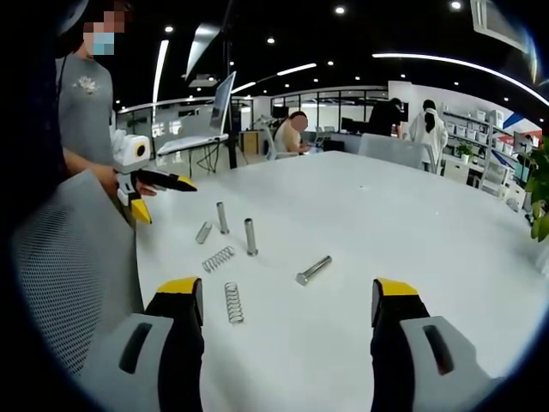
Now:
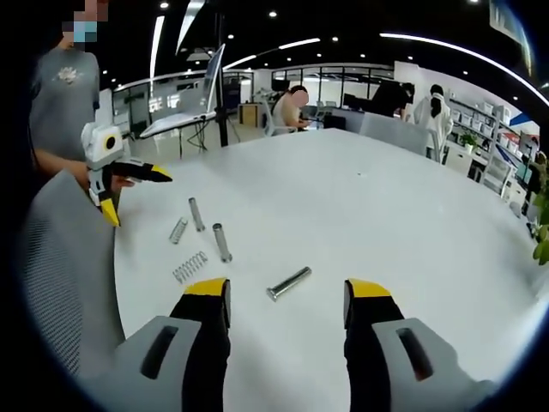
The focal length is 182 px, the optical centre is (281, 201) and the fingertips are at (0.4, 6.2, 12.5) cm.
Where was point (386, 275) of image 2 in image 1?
[400, 267]
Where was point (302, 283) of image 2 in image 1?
[325, 269]
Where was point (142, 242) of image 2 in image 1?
[166, 243]
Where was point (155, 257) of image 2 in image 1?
[182, 254]
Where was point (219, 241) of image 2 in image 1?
[248, 234]
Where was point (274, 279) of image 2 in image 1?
[300, 267]
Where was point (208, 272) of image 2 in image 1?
[235, 264]
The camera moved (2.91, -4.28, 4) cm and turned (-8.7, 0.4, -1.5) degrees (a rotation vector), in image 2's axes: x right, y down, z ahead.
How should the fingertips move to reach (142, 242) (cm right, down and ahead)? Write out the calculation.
Match in image 1: (166, 243)
Lens distortion: too large to triangulate
Depth ≈ 23.9 cm
Right of the camera ≈ -23.9 cm
Down from the camera ≈ 7.1 cm
From the fingertips = (right, down, depth) - fingertips = (-23.9, 7.1, 23.9) - (0.4, 6.2, 12.5) = (-24.3, 0.9, 11.4) cm
Between the fingers? no
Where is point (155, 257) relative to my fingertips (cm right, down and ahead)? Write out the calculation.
Match in image 1: (182, 254)
Lens distortion: too large to triangulate
Depth ≈ 21.7 cm
Right of the camera ≈ -19.1 cm
Down from the camera ≈ 8.6 cm
From the fingertips = (right, down, depth) - fingertips = (-19.1, 8.6, 21.7) - (0.4, 6.2, 12.5) = (-19.5, 2.4, 9.2) cm
Between the fingers? no
